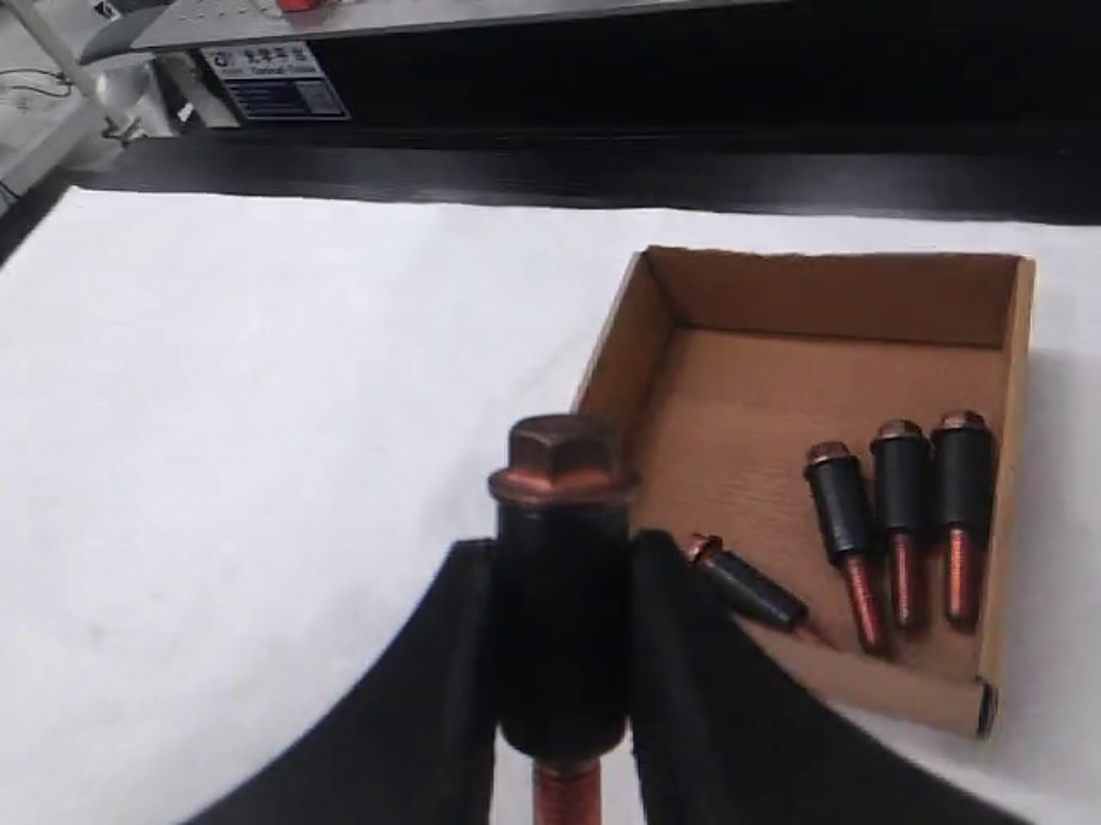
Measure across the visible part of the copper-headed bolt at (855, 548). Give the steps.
Physical size ~ 1.7 cm
Endpoints: (828, 556), (876, 543)
Size in pixels = sqrt((876 - 828)**2 + (556 - 543)**2) = 50 px
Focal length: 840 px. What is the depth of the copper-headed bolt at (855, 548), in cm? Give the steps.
Distance = focal length * physical size / size in pixels = 840 * 1.7 / 50 = 28.6 cm
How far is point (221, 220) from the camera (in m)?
0.582
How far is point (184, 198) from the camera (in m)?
0.618
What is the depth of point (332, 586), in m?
0.363
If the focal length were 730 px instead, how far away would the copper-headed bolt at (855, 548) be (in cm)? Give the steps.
Distance = focal length * physical size / size in pixels = 730 * 1.7 / 50 = 24.8 cm
